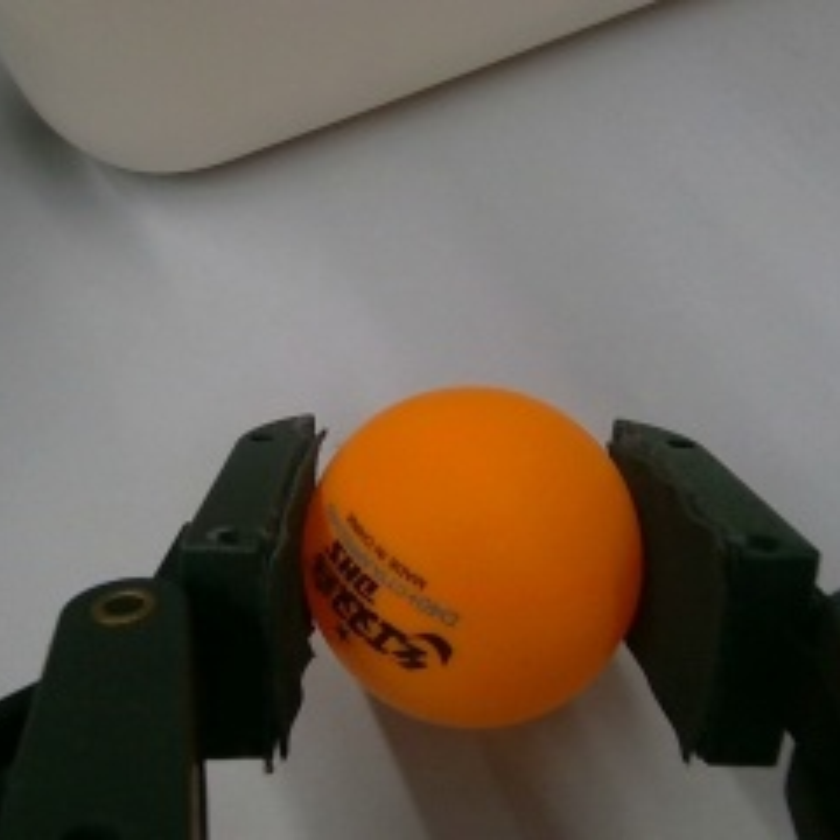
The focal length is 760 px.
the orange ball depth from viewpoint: 2.5 in
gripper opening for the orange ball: 1.3 in
